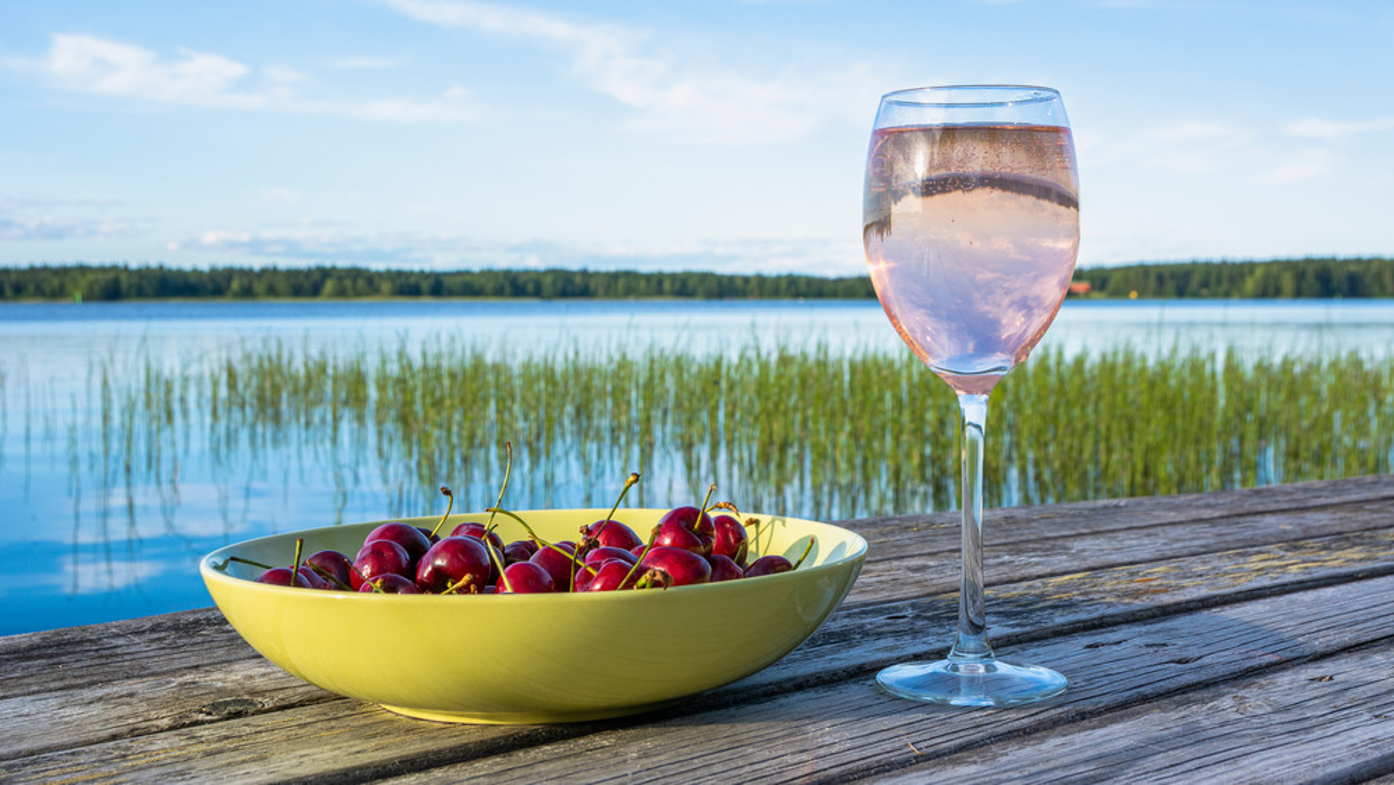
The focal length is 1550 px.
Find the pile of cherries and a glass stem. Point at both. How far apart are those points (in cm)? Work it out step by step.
Pile of cherries: at (535, 559), depth ≈ 52.6 cm
Glass stem: at (972, 536), depth ≈ 54.5 cm
Difference across the image ≈ 15.2 cm
Depth difference = 54.5 − 52.6 = 1.9 cm
Straight-line distance = √(difference across the image² + depth difference²) = √(15.2² + 1.9²) = 15.3 cm
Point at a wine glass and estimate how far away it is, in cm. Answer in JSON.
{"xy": [970, 299], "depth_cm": 55.8}
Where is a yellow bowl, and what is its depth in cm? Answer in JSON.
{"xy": [534, 626], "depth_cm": 46.5}
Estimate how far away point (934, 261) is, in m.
0.555
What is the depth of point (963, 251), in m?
0.550
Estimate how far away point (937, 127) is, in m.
0.547
